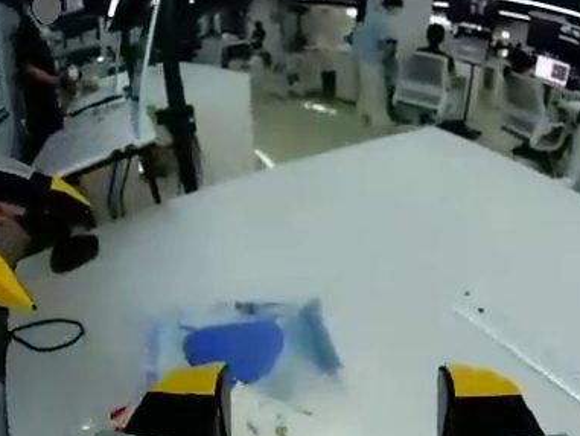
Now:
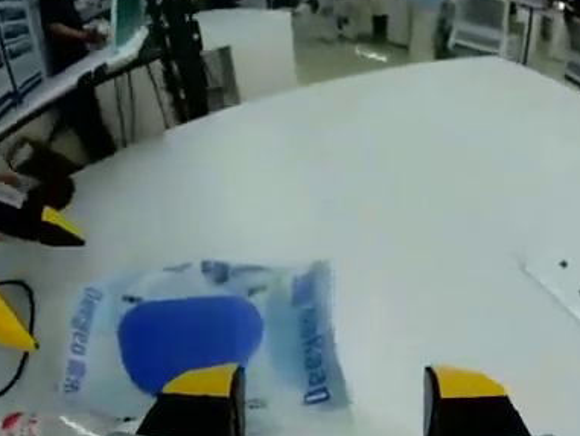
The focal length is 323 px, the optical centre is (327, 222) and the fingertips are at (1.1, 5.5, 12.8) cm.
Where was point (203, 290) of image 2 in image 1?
[240, 318]
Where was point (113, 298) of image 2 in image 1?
[172, 327]
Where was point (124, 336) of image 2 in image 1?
[188, 352]
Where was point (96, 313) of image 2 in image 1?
[161, 338]
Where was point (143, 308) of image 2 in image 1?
[199, 333]
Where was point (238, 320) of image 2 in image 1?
[270, 339]
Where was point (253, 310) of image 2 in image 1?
[279, 331]
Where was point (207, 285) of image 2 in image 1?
[242, 316]
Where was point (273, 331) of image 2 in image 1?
[292, 341]
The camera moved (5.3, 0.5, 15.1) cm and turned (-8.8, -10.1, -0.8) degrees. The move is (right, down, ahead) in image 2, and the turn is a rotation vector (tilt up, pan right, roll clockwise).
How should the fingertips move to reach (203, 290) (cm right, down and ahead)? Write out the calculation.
Same point in image 1: (240, 318)
Lens distortion: small
With the camera's turn undone = (240, 318) rotated by (8.8, 10.1, 0.8) degrees = (300, 263)
Disparity in x = 300 - 203 = 97 px
Pixels from centre = 300 - 327 = -27 px
Depth = (focal length * move right - pixels from centre * move ahead) / disparity = (323 * 5.3 - (-27) * 15.1) / 97 = (1711.9 - (-407.7)) / 97 = 2119.6 / 97 = 21.9 cm
Right of the camera ~ -9.0 cm
Down from the camera ~ 5.0 cm
From the fingertips = (right, down, depth) - fingertips = (-9.0, 5.0, 21.9) - (1.1, 5.5, 12.8) = (-10.1, -0.5, 9.1) cm
Would the fingertips close on that exact spot? no
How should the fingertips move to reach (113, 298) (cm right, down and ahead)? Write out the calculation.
Same point in image 1: (172, 327)
Lens distortion: too large to triangulate
Depth ~ 21.2 cm
Right of the camera ~ -17.2 cm
Down from the camera ~ 6.1 cm
From the fingertips = (right, down, depth) - fingertips = (-17.2, 6.1, 21.2) - (1.1, 5.5, 12.8) = (-18.3, 0.6, 8.4) cm
Would the fingertips close on that exact spot? no
